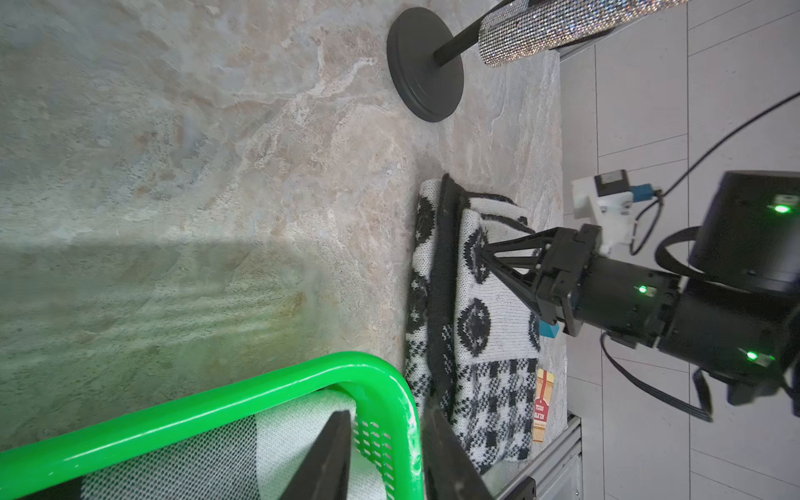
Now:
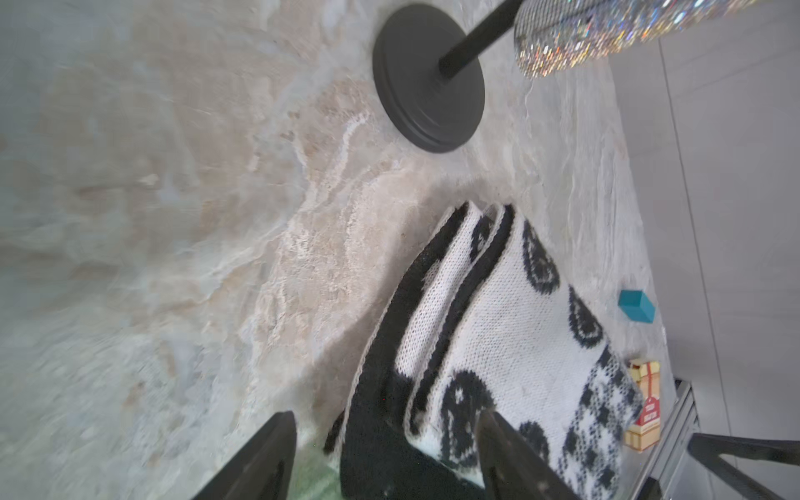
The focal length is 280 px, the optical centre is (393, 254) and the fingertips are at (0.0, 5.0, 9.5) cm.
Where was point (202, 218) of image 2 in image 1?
[239, 55]
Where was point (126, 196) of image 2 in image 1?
[193, 9]
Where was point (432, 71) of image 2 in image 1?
[429, 58]
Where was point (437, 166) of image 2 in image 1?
[415, 125]
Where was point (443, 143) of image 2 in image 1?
[428, 110]
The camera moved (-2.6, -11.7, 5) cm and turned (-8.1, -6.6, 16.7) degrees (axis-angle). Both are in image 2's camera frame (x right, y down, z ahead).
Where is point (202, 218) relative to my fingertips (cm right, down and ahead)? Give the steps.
In image 1: (239, 55)
Lens distortion: small, but non-square pixels can throw off triangulation
Depth by eye ≈ 15.9 cm
Right of the camera ≈ -10.8 cm
Down from the camera ≈ -1.9 cm
Offset = (right, down, depth) - fingertips = (-10.8, -1.9, 15.9) - (0.0, 5.0, 9.5) = (-10.8, -6.9, 6.4) cm
Would closing now pinch that exact spot? no
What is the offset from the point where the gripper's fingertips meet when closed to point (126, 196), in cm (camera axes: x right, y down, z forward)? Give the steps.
In image 1: (193, 9)
Lens distortion: small, but non-square pixels can throw off triangulation
Depth by eye ≈ 14.3 cm
Right of the camera ≈ -13.7 cm
Down from the camera ≈ -2.8 cm
Offset = (right, down, depth) - fingertips = (-13.7, -2.8, 14.3) - (0.0, 5.0, 9.5) = (-13.7, -7.8, 4.8) cm
Would closing now pinch that exact spot? no
